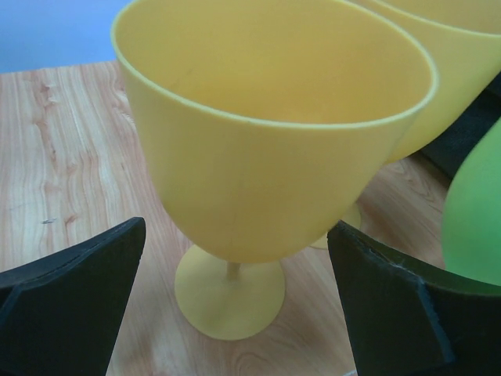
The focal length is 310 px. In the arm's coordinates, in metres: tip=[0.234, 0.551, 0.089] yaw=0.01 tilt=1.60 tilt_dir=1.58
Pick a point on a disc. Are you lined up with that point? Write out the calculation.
Disc: at (227, 309)
Going straight down, the gripper lands at: (224, 287)
Gap right in the image ≈ 0.002 m
Gap up in the image ≈ -0.015 m
Image right, in the arm's axes = (cos(yaw), sin(yaw)) = (cos(0.01), sin(0.01)) = (1.000, 0.010)
Image up, in the arm's axes = (-sin(yaw), cos(yaw)) = (-0.010, 1.000)
Move = gap right × image right + gap up × image up = 0.002 × (1.000, 0.010) + (-0.015) × (-0.010, 1.000) = (0.002, -0.015) m
Target = tip + move = (0.234, 0.551) + (0.002, -0.015) = (0.236, 0.536) m
Length of the move = √(0.002² + (-0.015)²) = 0.015 m
Lined up (within 0.02 m)? 0.015 < 0.02, so yes
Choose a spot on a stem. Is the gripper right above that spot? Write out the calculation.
Stem: at (233, 272)
Going straight down, the gripper lands at: (224, 287)
Gap right in the image ≈ 0.005 m
Gap up in the image ≈ 0.008 m
Image right, in the arm's axes = (cos(yaw), sin(yaw)) = (cos(0.01), sin(0.01)) = (1.000, 0.010)
Image up, in the arm's axes = (-sin(yaw), cos(yaw)) = (-0.010, 1.000)
Move = gap right × image right + gap up × image up = 0.005 × (1.000, 0.010) + 0.008 × (-0.010, 1.000) = (0.005, 0.008) m
Target = tip + move = (0.234, 0.551) + (0.005, 0.008) = (0.239, 0.559) m
Length of the move = √(0.005² + 0.008²) = 0.009 m
Lined up (within 0.02 m)? 0.009 < 0.02, so yes
